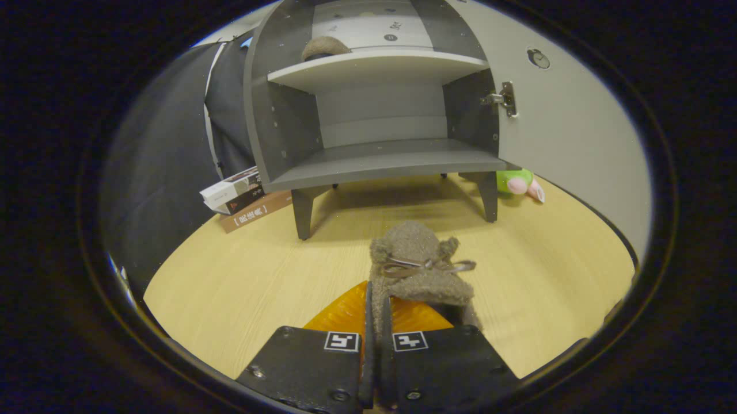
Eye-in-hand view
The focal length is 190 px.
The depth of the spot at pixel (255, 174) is 43.3 cm.
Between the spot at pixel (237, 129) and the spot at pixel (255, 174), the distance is 46.0 cm.
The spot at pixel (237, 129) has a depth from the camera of 59.7 cm.
